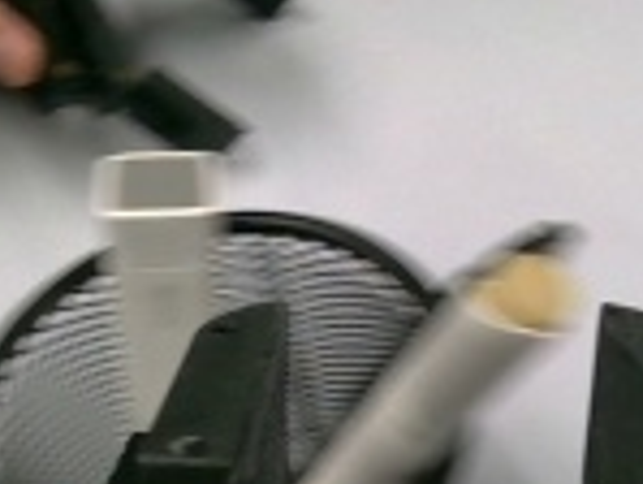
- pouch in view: False
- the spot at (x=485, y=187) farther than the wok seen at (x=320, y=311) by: No wok in this image
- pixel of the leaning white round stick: (x=407, y=417)
